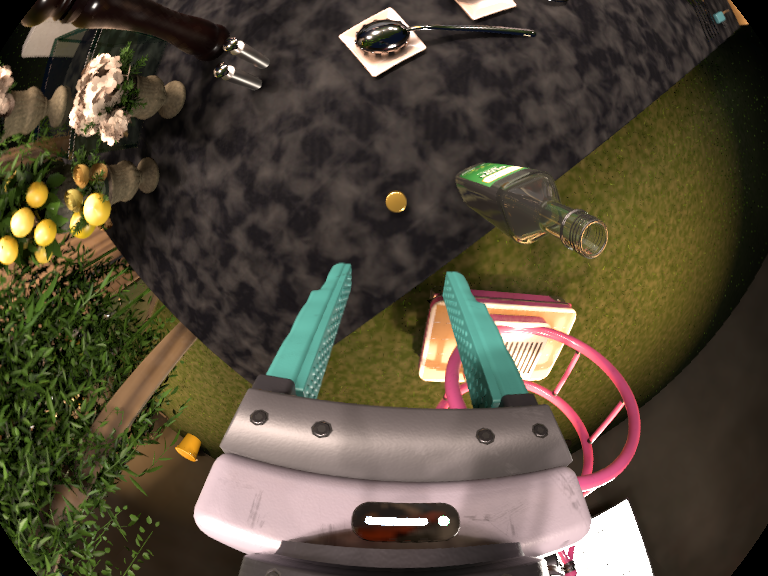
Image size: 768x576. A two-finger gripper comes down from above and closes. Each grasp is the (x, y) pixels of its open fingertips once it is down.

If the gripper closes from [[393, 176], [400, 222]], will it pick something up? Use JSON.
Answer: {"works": true}

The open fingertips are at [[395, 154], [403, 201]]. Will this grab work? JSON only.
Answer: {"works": false, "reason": "finger_hits_object"}

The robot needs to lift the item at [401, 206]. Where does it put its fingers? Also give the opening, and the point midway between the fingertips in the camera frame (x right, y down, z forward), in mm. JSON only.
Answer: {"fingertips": [[379, 200], [412, 200]], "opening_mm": 51, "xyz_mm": [19, -135, 405]}

